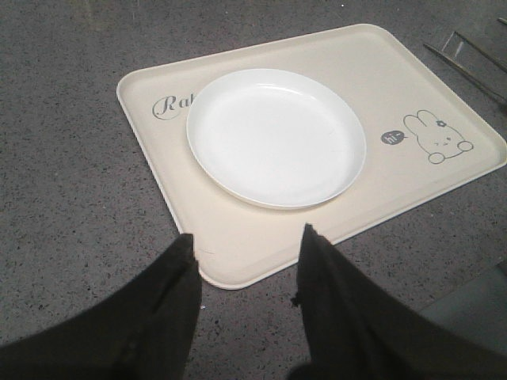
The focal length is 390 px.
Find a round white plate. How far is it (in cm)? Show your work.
Location: (277, 138)
Edge pixels: (187, 117), (363, 160)
Apparent size = √((363 − 187)² + (160 − 117)²) = 181 px
Real size ≈ 18.0 cm
Depth = focal length × real size / apparent size = 390 × 18.0 / 181 = 38.8 cm
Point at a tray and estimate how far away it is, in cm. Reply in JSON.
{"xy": [430, 146], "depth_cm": 43.1}
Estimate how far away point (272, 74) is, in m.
0.45
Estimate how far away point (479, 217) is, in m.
0.38
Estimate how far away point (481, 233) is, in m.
0.37
